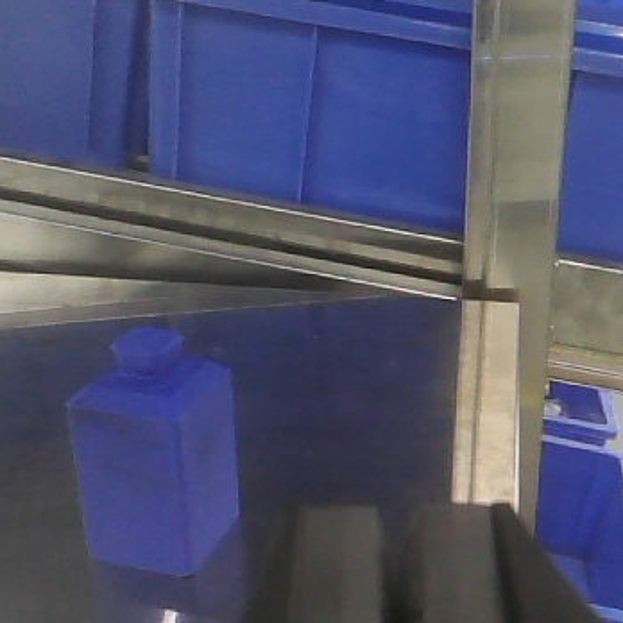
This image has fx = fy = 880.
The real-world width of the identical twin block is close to 60 millimetres.
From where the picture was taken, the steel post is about 589 millimetres away.
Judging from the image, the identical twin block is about 95 millimetres long.
